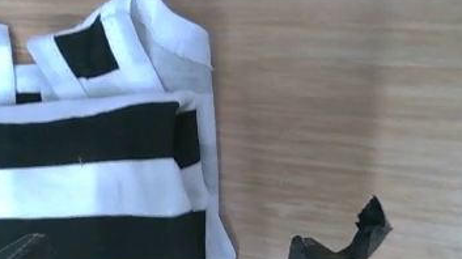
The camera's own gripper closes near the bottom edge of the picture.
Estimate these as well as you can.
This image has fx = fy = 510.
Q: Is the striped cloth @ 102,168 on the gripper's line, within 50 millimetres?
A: yes
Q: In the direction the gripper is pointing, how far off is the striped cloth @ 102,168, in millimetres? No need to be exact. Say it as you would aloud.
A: thirty-seven millimetres
